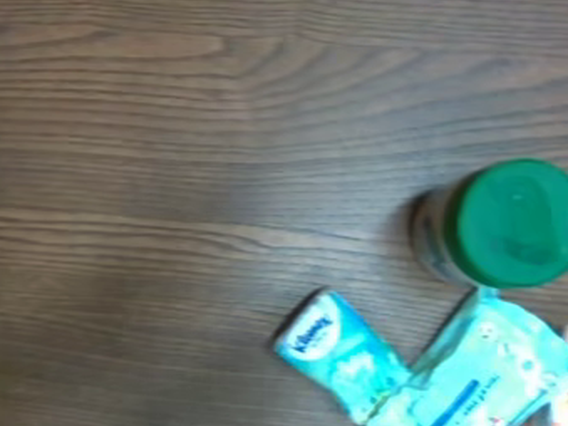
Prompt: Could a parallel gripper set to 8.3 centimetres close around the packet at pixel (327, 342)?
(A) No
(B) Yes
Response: (B) Yes

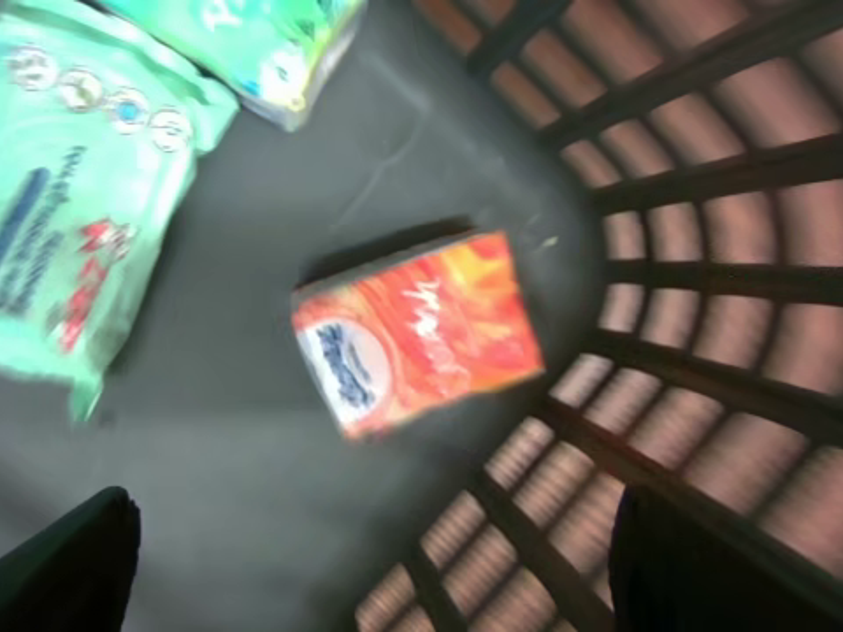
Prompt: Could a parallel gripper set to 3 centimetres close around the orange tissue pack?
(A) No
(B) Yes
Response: (A) No

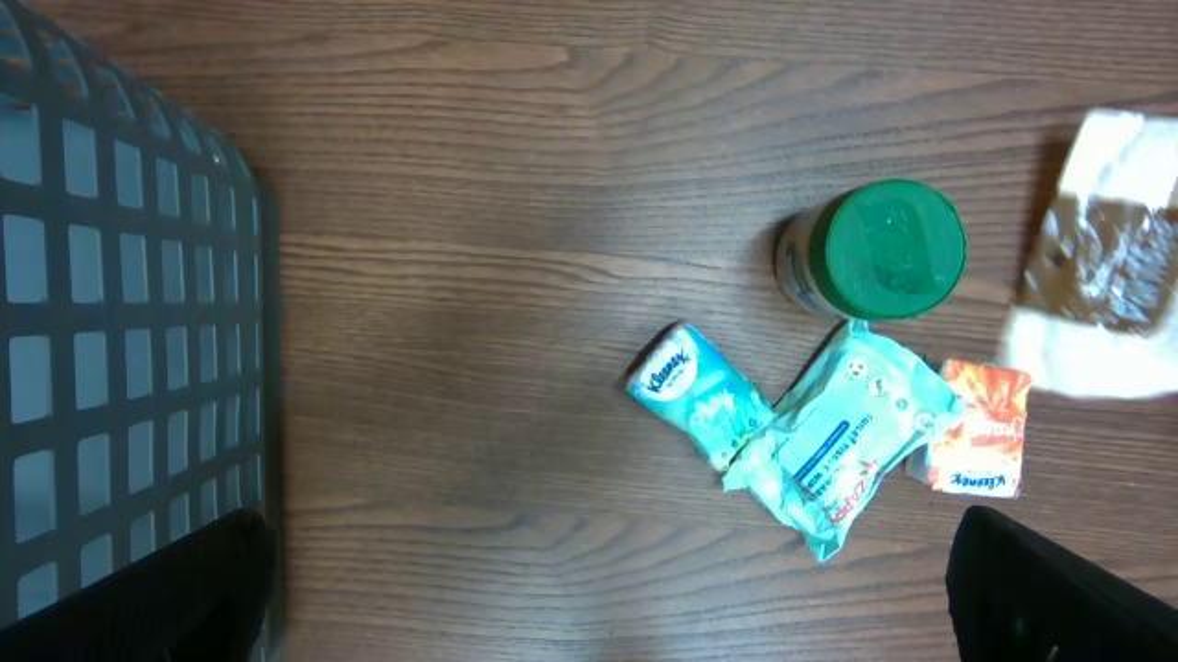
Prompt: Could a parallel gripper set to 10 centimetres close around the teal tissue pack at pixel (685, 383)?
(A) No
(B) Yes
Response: (B) Yes

